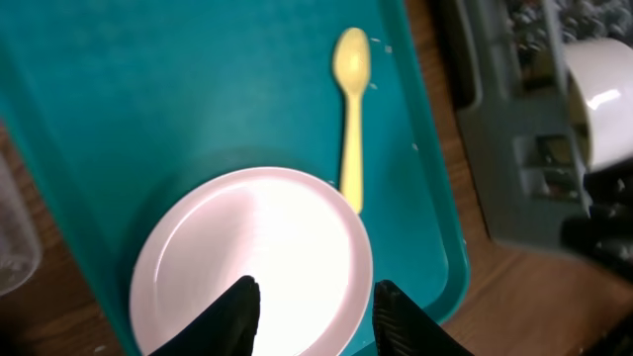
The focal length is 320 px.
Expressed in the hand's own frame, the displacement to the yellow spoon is 3.0 centimetres to the right, 3.7 centimetres up and 21.3 centimetres forward.
